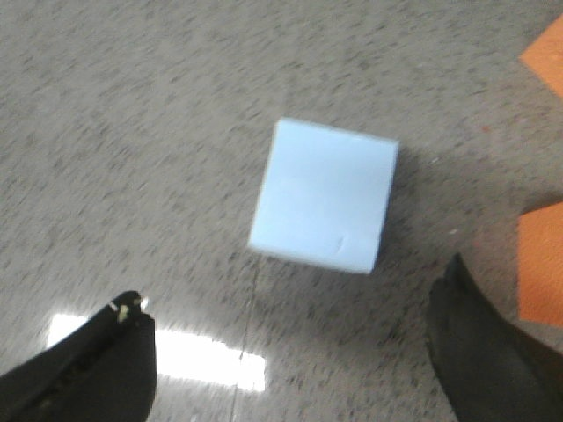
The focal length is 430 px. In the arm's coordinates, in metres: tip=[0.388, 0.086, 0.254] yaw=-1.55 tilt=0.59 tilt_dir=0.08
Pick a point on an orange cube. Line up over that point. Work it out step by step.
Orange cube: at (542, 56)
Where the gripper would land: (298, 309)
Offset right in the image ≈ 0.151 m
Offset up in the image ≈ 0.145 m
Image right, in the arm's axes = (cos(yaw), sin(yaw)) = (cos(-1.55), sin(-1.55)) = (0.021, -1.000)
Image up, in the arm's axes = (-sin(yaw), cos(yaw)) = (1.000, 0.021)
Move = offset right * image right + offset up * image up = 0.151 * (0.021, -1.000) + 0.145 * (1.000, 0.021) = (0.148, -0.148) m
Goal = tip + move = (0.388, 0.086) + (0.148, -0.148) = (0.536, -0.062) m
Length of the move = sqrt(0.148^2 + (-0.148)^2) = 0.209 m
Lined up before moving (within 0.02 m)? 0.209 >= 0.02, so no
